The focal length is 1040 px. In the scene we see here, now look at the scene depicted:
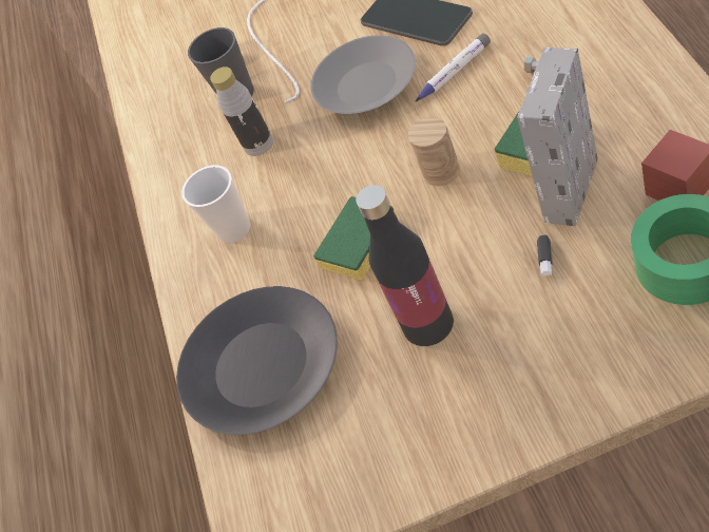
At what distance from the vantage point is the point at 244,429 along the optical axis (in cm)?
116.1

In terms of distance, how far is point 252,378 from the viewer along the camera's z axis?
1216mm

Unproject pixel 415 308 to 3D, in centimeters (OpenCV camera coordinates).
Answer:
(6.5, 4.6, 111.6)

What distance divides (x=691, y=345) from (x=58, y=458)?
0.729 metres

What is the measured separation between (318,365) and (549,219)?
319 mm

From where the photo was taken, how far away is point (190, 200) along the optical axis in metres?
1.324

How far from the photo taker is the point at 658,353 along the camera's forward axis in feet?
3.552

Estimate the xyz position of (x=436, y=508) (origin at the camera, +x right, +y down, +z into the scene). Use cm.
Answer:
(8.3, 24.6, 105.6)

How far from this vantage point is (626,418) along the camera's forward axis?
3.447 feet

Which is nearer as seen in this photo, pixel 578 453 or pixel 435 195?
pixel 578 453

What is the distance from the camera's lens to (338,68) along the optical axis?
1485 millimetres

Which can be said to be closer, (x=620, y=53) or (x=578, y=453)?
(x=578, y=453)

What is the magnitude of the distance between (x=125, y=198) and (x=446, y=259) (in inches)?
43.03

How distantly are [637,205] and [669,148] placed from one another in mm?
77

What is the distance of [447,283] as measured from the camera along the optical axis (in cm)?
121.7

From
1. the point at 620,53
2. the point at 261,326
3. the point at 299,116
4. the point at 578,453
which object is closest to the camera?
the point at 578,453

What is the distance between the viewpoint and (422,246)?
1.079 m
